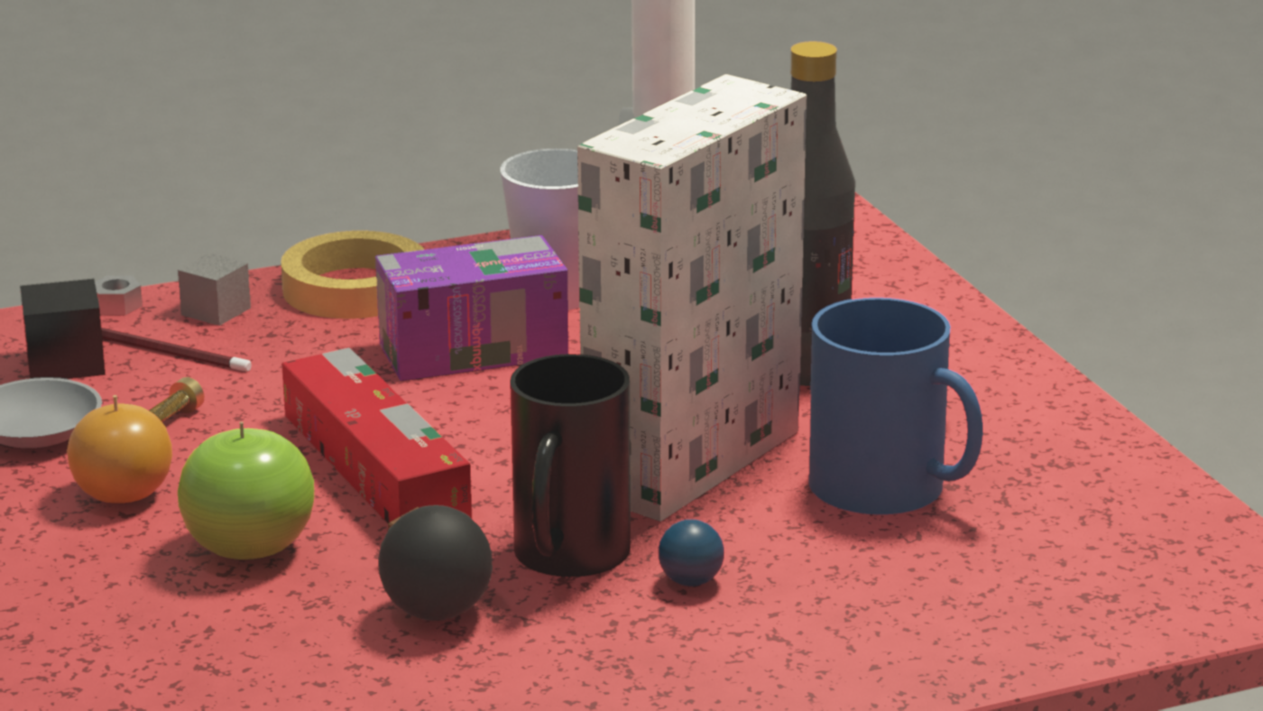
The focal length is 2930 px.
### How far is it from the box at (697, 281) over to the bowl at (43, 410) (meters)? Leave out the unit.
0.47

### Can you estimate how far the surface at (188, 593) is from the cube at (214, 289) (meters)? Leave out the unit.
0.38

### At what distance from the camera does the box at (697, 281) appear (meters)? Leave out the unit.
1.78

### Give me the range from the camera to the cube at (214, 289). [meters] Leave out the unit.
2.08

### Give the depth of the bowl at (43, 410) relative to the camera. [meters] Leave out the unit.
1.95

